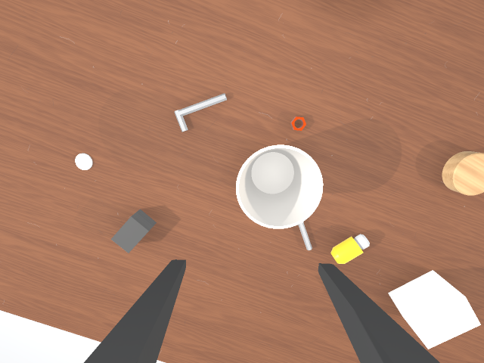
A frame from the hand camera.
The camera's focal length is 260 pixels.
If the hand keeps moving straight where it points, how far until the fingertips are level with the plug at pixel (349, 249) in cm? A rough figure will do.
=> Roughly 18 cm
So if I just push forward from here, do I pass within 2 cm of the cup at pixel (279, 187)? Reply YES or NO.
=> NO
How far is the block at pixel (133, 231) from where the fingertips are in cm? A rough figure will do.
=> Roughly 25 cm
